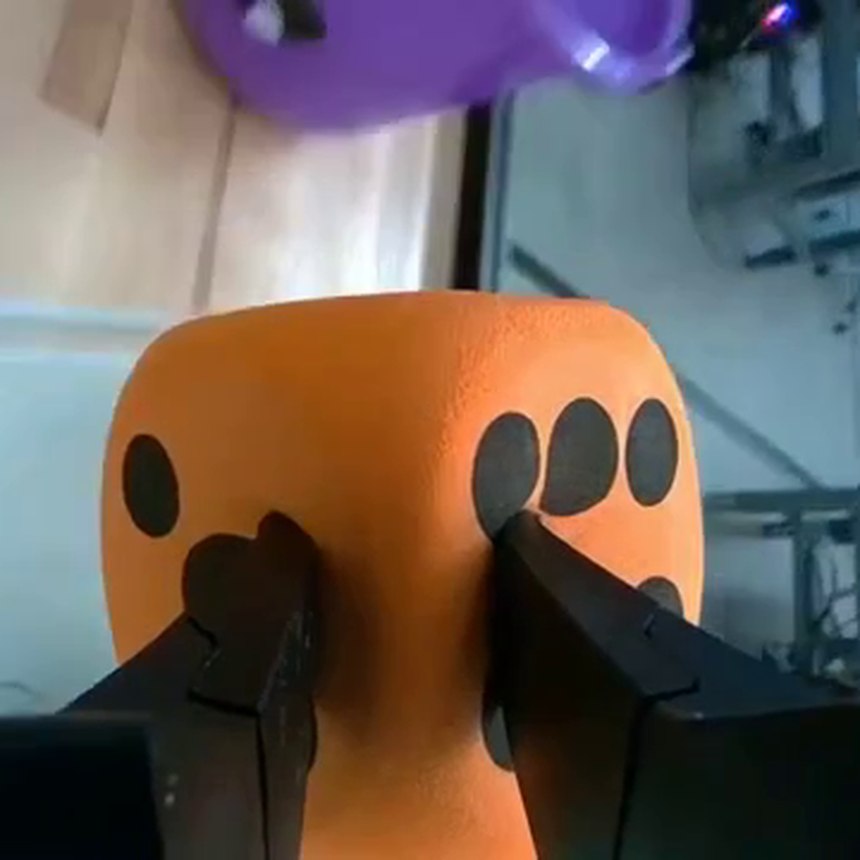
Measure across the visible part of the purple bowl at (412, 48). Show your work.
True size ≈ 16.0 cm
Edges: (211, 65), (682, 65)
Size in the image = 682 − 211 = 471 px
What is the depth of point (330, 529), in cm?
9.3
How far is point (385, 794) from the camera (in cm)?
9.2
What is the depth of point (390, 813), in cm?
9.2
